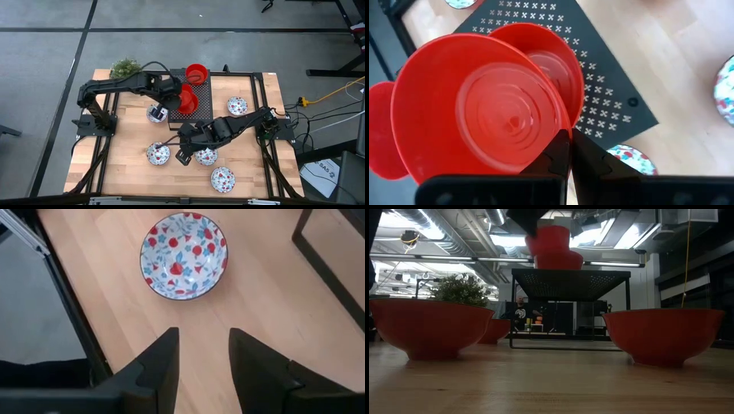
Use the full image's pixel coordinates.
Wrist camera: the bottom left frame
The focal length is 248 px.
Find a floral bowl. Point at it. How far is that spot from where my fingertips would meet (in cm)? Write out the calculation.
Where the fingertips would meet: pixel (205, 343), depth ≈ 10.9 cm
Floral bowl: pixel (184, 254), depth ≈ 37.7 cm
Ahead = object depth − fingertip depth = 37.7 − 10.9 = 26.8 cm
Right of the fingertips ≈ -0.8 cm
Down from the fingertips ≈ -8.9 cm
Distance = √(ahead² + right² + down²) = √(26.8² + (-0.8)² + (-8.9)²) = 28.3 cm
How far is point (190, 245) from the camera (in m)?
0.373
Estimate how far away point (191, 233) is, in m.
0.363
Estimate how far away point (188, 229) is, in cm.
35.9
